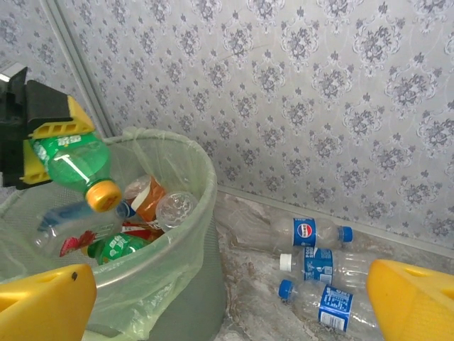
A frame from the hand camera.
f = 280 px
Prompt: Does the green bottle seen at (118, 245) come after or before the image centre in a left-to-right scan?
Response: Before.

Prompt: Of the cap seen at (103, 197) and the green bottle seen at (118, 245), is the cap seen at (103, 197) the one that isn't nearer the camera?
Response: No.

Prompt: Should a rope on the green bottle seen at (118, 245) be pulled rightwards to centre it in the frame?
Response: Yes.

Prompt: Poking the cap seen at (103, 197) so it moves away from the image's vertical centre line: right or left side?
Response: Right.

